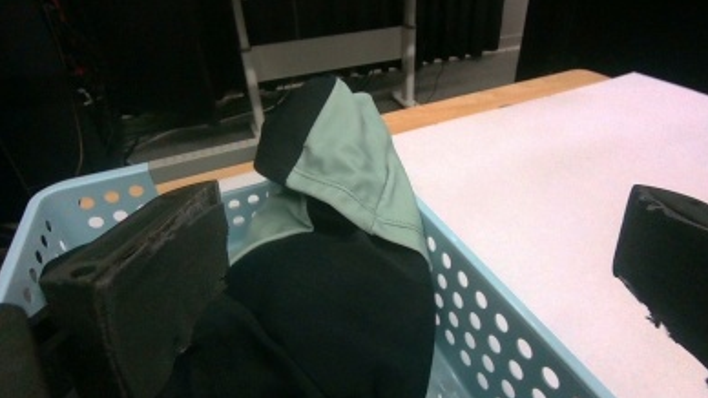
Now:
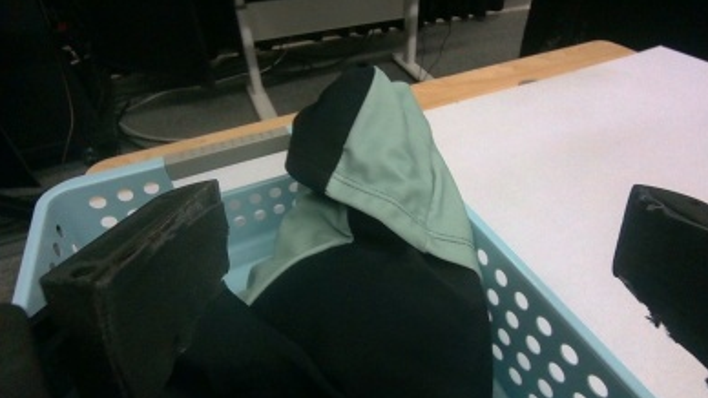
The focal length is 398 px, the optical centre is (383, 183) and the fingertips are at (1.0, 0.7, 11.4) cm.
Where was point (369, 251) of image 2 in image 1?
[326, 237]
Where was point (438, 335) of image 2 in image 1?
[380, 305]
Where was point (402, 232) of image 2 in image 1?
[351, 216]
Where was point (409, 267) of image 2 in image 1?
[360, 250]
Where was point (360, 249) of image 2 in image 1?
[318, 235]
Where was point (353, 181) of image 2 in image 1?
[310, 174]
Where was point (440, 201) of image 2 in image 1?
[391, 192]
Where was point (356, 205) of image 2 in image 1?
[311, 193]
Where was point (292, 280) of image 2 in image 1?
[254, 260]
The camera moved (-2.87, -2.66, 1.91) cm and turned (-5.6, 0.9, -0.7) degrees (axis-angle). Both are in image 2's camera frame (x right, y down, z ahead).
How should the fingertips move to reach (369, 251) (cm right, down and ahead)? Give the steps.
In image 1: (326, 237)
Lens distortion: small
With the camera's turn undone = (326, 237) rotated by (5.6, -0.9, 0.7) degrees = (320, 197)
Shift in y = 197 - 251 = -54 px
Pixels from centre = 197 - 183 = 14 px
Depth = (focal length * move down - pixels from centre * move ahead) / shift = (398 * (-2.66) - 14 * 1.91) / (-54) = (-1058.68 - 26.74) / (-54) = -1085.42 / (-54) = 20.1 cm
Right of the camera = (x - centre x) * depth / focal length = (369 - 383) * 20.1 / 398 = -0.7 cm
Down from the camera = (y - centre y) * depth / focal length = (251 - 183) * 20.1 / 398 = 3.4 cm
From the fingertips = (right, down, depth) - fingertips = (-0.7, 3.4, 20.1) - (1.0, 0.7, 11.4) = (-1.7, 2.7, 8.7) cm
Between the fingers? no
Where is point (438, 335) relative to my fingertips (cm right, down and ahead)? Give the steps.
In image 1: (380, 305)
Lens distortion: small
With the camera's turn undone = (380, 305) rotated by (5.6, -0.9, 0.7) degrees = (373, 263)
Shift in y = 263 - 335 = -72 px
Pixels from centre = 263 - 183 = 80 px
Depth = (focal length * move down - pixels from centre * move ahead) / shift = (398 * (-2.66) - 80 * 1.91) / (-72) = (-1058.68 - 152.8) / (-72) = -1211.48 / (-72) = 16.8 cm
Right of the camera = (x - centre x) * depth / focal length = (438 - 383) * 16.8 / 398 = 2.3 cm
Down from the camera = (y - centre y) * depth / focal length = (335 - 183) * 16.8 / 398 = 6.4 cm
From the fingertips = (right, down, depth) - fingertips = (2.3, 6.4, 16.8) - (1.0, 0.7, 11.4) = (1.3, 5.7, 5.4) cm
Between the fingers? no
